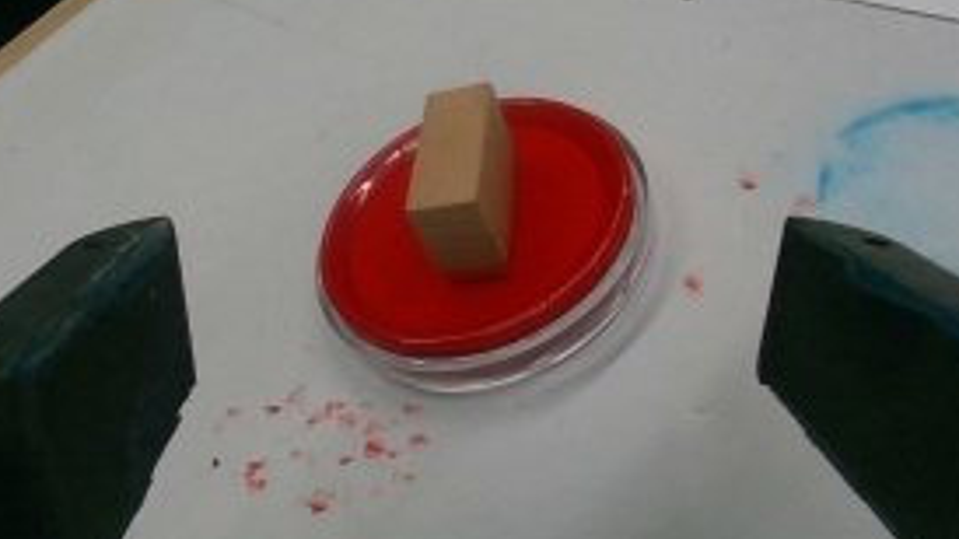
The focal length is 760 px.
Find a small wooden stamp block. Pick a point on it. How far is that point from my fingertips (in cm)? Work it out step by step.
Where the fingertips would meet: at (471, 279), depth ≈ 10.8 cm
Small wooden stamp block: at (460, 183), depth ≈ 14.8 cm
Forward = object depth - fingertip depth = 14.8 - 10.8 = 4.0 cm
Right of the fingertips ≈ 0.0 cm
Down from the fingertips ≈ -2.0 cm
Distance = √(forward² + right² + down²) = √(4.0² + 0.0² + (-2.0)²) = 4.5 cm
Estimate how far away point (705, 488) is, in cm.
13.5
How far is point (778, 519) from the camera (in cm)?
12.8
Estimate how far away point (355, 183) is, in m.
0.196
